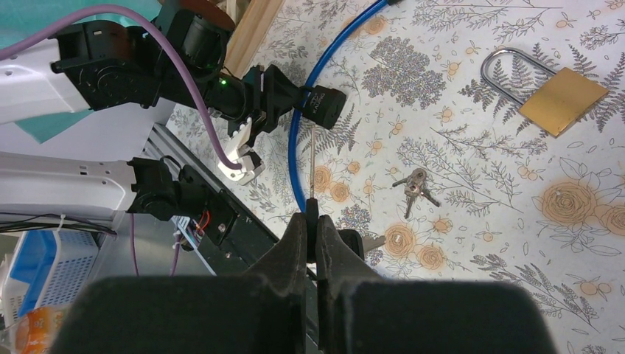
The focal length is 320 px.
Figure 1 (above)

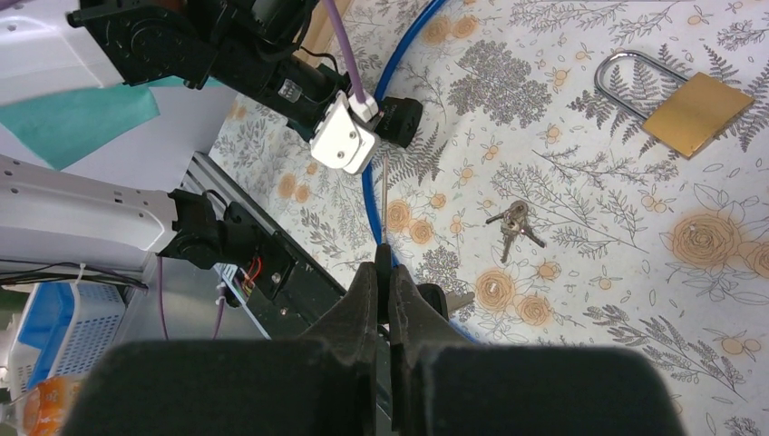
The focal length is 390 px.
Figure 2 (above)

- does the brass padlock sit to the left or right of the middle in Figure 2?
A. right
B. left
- A
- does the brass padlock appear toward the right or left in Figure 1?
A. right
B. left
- A
